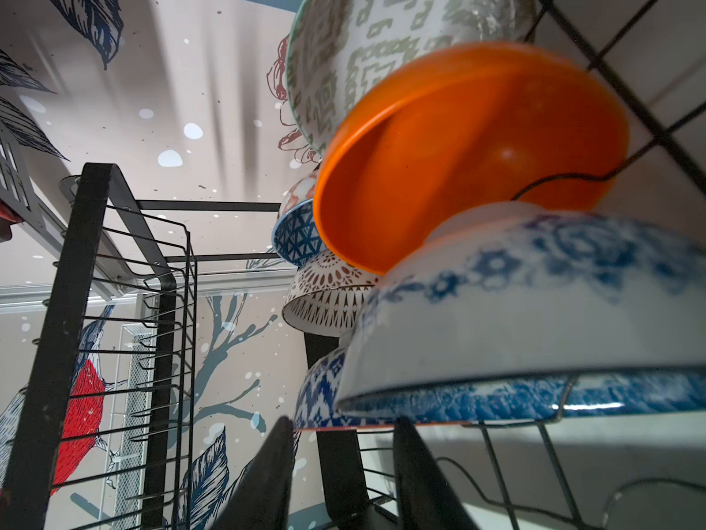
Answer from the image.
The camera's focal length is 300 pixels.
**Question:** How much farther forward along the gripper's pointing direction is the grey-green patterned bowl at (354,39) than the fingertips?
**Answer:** It's 14.4cm.

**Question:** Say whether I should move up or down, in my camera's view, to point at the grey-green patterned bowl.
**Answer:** Move the hand up.

